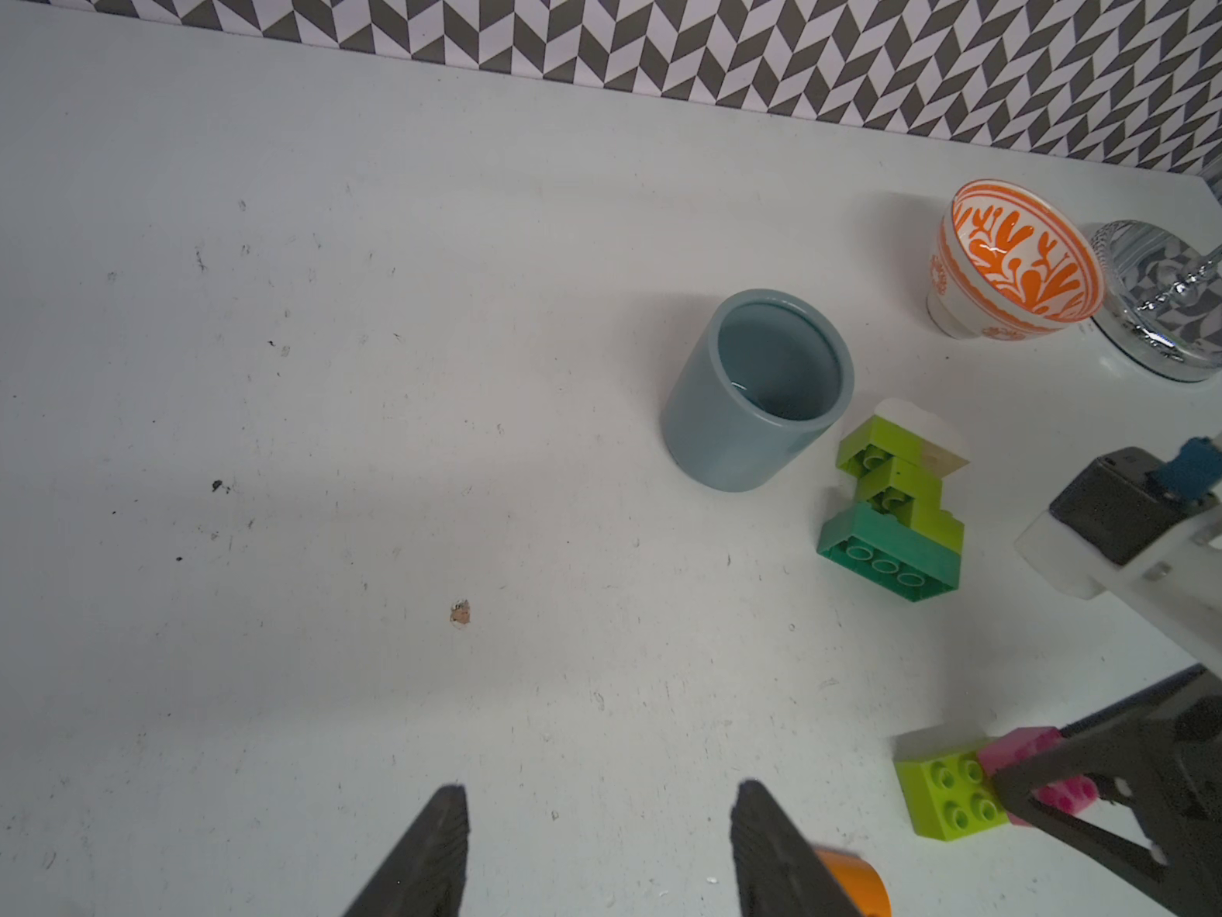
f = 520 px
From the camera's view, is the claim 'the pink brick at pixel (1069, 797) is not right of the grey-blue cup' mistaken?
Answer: yes
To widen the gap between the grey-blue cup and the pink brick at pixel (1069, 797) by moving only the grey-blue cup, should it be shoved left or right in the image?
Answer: left
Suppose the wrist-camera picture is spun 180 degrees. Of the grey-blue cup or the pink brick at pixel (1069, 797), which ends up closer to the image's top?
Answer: the pink brick
